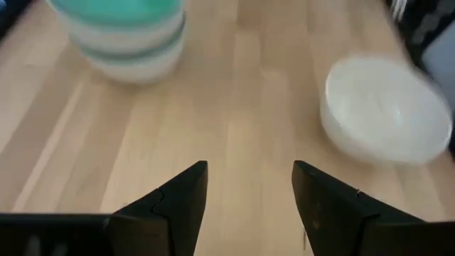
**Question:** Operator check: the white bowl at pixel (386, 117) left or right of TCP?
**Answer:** right

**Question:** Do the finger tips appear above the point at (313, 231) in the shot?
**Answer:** yes

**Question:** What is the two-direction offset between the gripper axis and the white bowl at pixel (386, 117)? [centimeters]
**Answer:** right by 21.1 centimeters / down by 3.8 centimeters

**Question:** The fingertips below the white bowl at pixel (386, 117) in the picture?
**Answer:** yes

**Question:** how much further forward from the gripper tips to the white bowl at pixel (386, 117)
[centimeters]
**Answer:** approx. 21.3 centimeters

